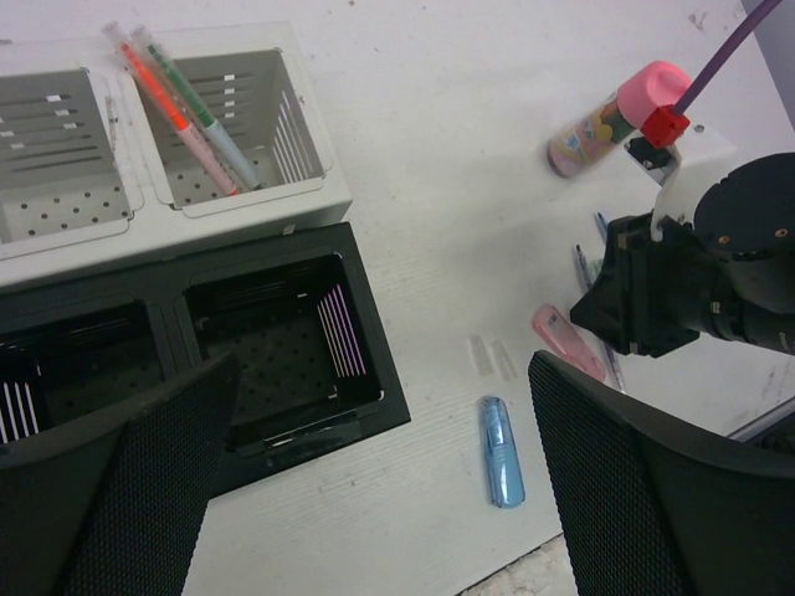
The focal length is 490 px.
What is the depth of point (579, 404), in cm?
11.3
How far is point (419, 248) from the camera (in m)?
0.40
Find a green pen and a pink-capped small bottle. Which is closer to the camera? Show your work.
Green pen: pixel (153, 52), depth ≈ 22.4 cm
Pink-capped small bottle: pixel (661, 83), depth ≈ 35.3 cm
Compare the depths: 22.4 < 35.3
Answer: green pen
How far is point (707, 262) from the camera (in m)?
0.30
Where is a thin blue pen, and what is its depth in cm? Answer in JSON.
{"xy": [580, 257], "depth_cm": 45.6}
